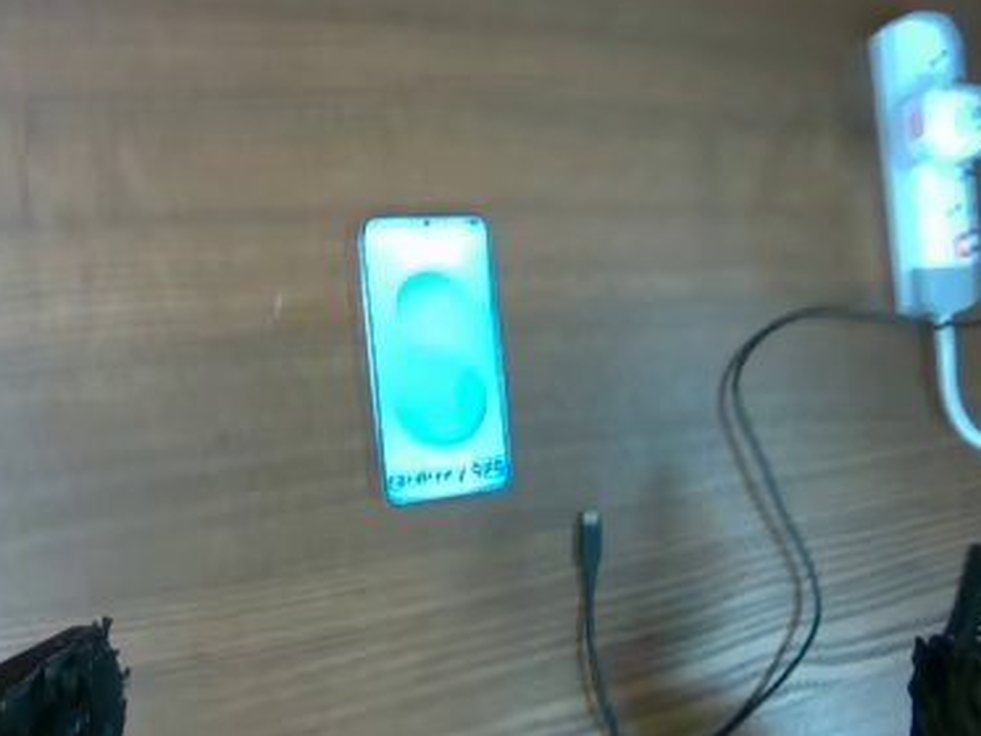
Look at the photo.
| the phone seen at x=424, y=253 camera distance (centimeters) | 44.9 |
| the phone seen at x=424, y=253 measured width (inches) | 2.9 |
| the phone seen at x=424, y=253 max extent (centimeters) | 14.8 |
